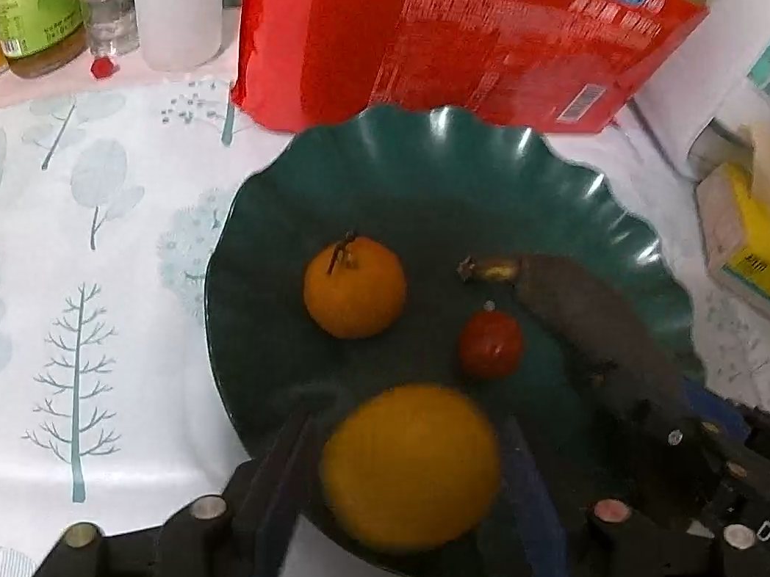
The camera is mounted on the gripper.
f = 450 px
- Rotate this image 180 degrees: would the small mandarin at (355, 287) then appear higher than the yellow-orange citrus fruit at (411, 469)?
- No
- Suppose a cable pulls the small mandarin at (355, 287) and the yellow-orange citrus fruit at (411, 469) toward the lens at the same speed. Does the yellow-orange citrus fruit at (411, 469) arrive first?
- Yes
